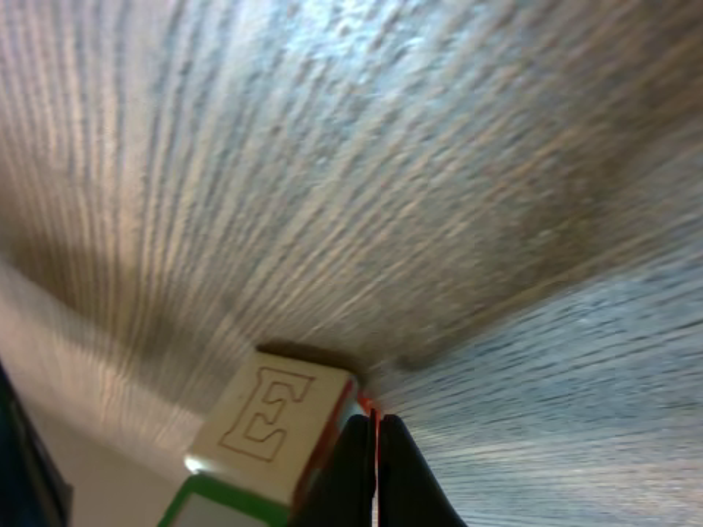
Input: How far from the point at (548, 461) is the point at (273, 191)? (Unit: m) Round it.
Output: around 0.08 meters
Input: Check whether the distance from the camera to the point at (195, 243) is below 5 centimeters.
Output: no
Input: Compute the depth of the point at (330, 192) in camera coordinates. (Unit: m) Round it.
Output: around 0.07 meters
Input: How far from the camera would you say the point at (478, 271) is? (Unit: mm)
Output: around 65 millimeters
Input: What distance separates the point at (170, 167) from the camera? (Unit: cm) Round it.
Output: around 8 centimeters
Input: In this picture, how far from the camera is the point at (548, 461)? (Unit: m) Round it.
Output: around 0.10 meters
